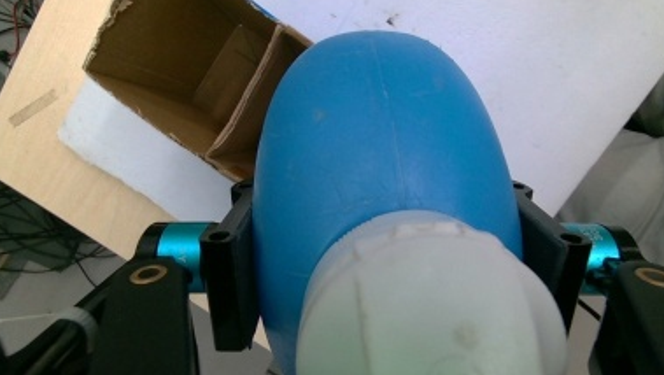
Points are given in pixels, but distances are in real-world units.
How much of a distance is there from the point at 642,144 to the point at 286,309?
0.623 metres

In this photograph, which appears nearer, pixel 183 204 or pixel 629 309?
pixel 629 309

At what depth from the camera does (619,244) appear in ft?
0.281

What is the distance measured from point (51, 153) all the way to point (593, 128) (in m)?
0.586

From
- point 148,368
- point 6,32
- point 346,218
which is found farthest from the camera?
point 6,32

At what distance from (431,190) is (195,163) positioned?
379 millimetres

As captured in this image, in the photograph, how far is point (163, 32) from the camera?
30.1 centimetres

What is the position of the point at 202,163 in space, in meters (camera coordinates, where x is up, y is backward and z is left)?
(0.025, -0.416, 0.140)

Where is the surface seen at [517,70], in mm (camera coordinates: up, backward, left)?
(118, -380, -188)

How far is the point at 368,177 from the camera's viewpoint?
3.08 inches

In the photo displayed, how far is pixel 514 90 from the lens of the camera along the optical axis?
383 millimetres

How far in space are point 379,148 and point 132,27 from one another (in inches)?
10.24

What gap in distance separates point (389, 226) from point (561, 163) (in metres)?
0.397

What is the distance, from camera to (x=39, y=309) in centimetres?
130.6

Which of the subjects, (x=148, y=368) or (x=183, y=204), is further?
(x=183, y=204)

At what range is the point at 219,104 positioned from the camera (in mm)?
396

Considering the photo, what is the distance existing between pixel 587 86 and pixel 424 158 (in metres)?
0.393

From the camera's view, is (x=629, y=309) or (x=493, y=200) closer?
(x=629, y=309)

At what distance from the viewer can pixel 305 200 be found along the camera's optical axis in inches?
3.20

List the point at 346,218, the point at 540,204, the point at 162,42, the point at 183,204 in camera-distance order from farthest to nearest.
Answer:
the point at 183,204 → the point at 540,204 → the point at 162,42 → the point at 346,218

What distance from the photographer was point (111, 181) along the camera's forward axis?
43.3 cm

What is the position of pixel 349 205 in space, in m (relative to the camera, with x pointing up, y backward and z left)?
(-0.004, -0.077, -0.004)

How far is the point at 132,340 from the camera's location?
5.7 cm
